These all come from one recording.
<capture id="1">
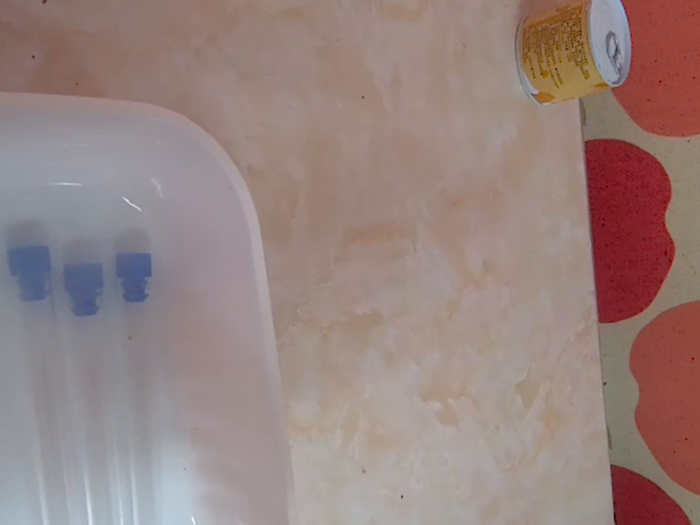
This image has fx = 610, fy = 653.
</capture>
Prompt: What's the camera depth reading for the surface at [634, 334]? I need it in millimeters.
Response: 681

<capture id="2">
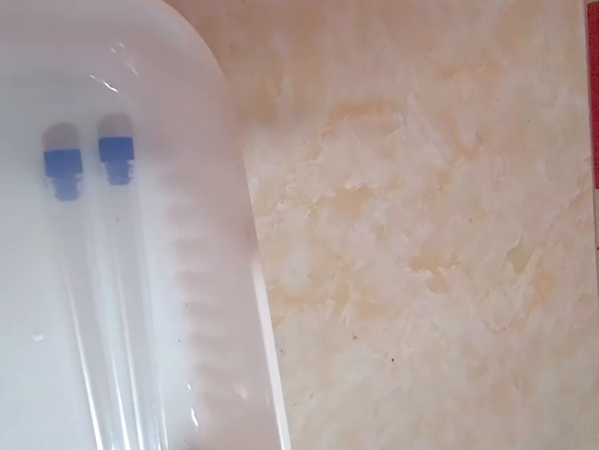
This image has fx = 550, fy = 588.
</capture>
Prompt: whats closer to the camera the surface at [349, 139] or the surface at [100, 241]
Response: surface at [100, 241]

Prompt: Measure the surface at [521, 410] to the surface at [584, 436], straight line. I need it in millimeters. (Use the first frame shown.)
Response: 118

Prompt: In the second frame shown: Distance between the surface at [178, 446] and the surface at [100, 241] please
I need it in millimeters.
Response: 109

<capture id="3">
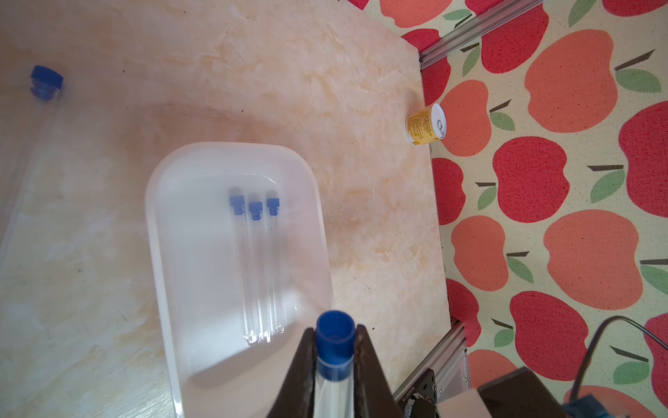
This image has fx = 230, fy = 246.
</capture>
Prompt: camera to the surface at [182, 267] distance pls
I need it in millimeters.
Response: 235

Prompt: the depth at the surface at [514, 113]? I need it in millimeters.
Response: 557

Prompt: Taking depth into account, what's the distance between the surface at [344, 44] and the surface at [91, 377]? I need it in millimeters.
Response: 523

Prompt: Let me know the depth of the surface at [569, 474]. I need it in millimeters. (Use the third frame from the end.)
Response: 562

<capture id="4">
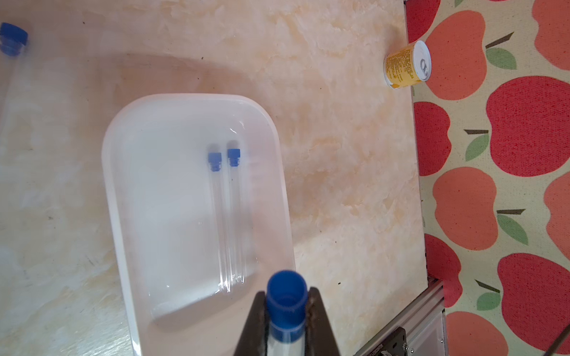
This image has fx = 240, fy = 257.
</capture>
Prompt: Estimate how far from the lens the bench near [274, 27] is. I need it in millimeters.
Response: 343

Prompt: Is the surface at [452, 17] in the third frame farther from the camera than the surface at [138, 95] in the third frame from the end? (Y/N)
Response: Y

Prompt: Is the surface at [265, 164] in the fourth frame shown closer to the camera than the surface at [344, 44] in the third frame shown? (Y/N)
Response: Y

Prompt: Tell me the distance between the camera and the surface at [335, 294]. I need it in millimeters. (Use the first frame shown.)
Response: 369

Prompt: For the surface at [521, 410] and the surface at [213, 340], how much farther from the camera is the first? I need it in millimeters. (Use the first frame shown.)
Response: 240

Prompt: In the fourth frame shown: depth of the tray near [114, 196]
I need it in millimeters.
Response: 179

